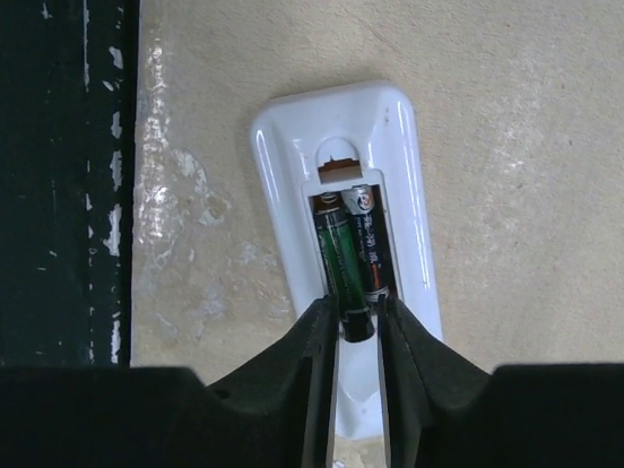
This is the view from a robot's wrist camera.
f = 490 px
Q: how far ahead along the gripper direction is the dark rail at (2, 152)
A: 3.2 centimetres
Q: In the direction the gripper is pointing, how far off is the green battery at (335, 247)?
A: 1.1 centimetres
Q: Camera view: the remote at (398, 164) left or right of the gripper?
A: right
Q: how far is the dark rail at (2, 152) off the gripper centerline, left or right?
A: 11.0 centimetres left
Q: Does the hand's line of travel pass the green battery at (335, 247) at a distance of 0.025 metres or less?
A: yes
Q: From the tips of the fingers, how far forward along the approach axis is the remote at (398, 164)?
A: 2.5 centimetres
